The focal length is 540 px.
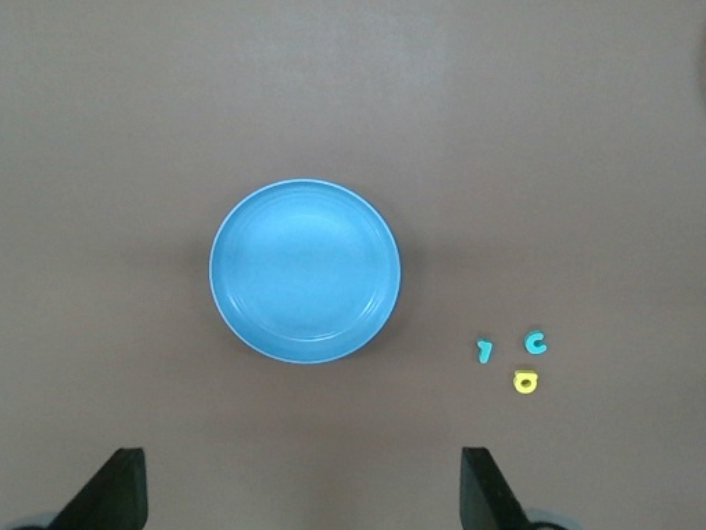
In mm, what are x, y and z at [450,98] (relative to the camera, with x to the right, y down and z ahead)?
(98, -168, 538)

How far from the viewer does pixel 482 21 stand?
1.709 ft

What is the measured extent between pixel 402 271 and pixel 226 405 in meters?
0.25

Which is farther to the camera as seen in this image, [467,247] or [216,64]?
[467,247]

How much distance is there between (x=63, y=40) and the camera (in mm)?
514

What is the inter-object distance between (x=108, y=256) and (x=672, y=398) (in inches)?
25.86

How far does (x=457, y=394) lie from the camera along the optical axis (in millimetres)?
615

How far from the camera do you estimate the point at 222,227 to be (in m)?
0.54

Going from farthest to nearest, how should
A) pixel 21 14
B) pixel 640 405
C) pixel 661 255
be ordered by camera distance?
pixel 640 405 → pixel 661 255 → pixel 21 14

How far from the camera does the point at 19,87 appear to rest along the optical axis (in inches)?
20.57

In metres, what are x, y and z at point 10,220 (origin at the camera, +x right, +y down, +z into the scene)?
(-0.365, -0.047, 0.554)

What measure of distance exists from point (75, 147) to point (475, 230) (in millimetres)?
426

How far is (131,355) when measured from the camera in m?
0.59

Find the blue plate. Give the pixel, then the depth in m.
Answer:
(306, 271), 0.573 m

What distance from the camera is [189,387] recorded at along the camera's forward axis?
60.5 centimetres

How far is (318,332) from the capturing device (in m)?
0.59

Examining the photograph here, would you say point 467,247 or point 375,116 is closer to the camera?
point 375,116

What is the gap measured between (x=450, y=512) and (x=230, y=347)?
1.101ft
